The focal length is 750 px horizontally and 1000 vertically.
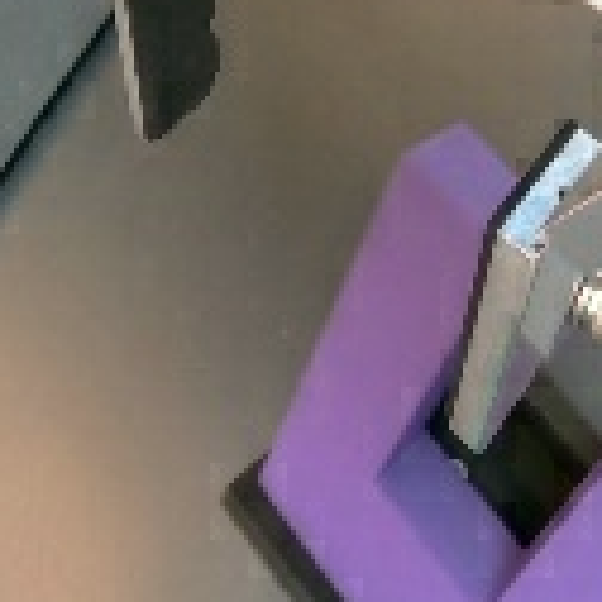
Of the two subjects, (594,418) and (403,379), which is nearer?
(403,379)

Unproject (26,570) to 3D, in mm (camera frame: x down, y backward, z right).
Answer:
(80, -283, -108)

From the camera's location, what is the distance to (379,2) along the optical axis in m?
0.289

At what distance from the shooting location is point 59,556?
28.1 cm

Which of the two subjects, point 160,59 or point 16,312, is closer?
point 160,59

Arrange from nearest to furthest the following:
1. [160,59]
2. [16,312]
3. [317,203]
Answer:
1. [160,59]
2. [317,203]
3. [16,312]

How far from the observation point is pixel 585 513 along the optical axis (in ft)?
0.557

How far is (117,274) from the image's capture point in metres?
0.295

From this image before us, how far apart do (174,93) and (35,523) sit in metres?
0.173

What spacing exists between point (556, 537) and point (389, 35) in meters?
0.162

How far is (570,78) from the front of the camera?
0.879 feet

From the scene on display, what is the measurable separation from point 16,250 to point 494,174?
0.204 metres

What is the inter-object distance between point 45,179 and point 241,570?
14.6 cm

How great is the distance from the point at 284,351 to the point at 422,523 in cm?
8.6

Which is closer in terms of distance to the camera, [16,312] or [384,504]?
[384,504]

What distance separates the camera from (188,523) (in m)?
0.272

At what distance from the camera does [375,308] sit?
193 mm

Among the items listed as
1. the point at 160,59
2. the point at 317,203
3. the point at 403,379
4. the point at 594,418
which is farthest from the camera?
the point at 317,203

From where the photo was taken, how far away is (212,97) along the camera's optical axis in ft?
0.977

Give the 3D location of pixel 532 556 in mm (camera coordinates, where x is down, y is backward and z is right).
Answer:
(48, -184, 58)

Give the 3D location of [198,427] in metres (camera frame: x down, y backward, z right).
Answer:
(0.036, -0.277, -0.039)

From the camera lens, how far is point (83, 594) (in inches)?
10.87

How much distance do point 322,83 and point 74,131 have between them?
10.4 cm
